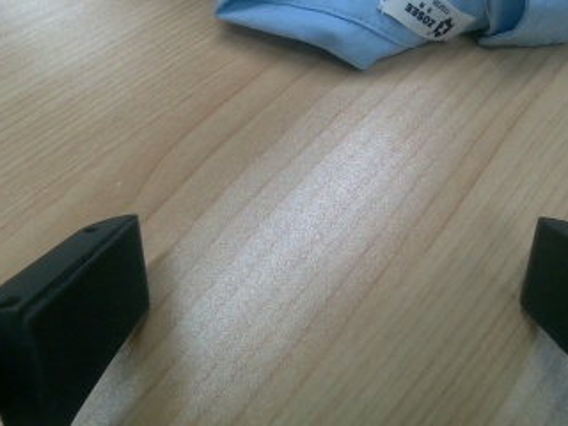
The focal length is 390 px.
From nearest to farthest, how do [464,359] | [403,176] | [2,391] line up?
[2,391] → [464,359] → [403,176]

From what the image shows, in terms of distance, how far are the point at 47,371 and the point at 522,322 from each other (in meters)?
0.10

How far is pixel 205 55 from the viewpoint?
0.443 ft

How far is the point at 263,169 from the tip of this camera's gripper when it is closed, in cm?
2.8

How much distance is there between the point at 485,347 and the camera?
90mm

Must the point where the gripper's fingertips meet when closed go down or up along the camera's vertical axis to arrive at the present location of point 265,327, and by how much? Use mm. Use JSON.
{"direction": "down", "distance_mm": 20}

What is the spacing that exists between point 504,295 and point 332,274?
1.73 inches

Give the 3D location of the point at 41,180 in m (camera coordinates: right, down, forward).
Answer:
(-0.071, -0.010, 0.115)

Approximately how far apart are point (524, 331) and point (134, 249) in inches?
3.65

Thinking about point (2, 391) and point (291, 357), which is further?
point (291, 357)

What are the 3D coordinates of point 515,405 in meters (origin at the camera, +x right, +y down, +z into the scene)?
(0.053, 0.044, 0.085)

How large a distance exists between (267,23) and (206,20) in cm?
3.0

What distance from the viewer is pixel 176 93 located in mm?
128

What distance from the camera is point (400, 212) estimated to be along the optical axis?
0.11m

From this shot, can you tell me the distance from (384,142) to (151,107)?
0.07 meters

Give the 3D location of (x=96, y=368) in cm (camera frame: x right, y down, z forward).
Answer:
(-3.3, 2.8, 6.9)

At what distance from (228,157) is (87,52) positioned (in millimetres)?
69

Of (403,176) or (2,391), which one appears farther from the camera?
(403,176)

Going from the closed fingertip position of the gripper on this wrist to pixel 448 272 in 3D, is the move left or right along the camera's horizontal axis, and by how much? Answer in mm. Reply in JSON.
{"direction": "right", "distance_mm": 29}

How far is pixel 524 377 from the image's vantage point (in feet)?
0.28

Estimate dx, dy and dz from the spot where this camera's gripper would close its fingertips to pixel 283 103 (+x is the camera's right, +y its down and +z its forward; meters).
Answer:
(-0.014, -0.043, 0.011)

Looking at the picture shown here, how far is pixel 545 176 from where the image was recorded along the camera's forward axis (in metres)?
0.11

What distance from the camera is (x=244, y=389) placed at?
3.49 inches

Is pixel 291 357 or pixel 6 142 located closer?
pixel 291 357

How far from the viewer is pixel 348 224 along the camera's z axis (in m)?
0.10

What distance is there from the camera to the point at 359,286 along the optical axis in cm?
9.8

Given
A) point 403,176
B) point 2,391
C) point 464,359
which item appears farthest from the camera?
point 403,176
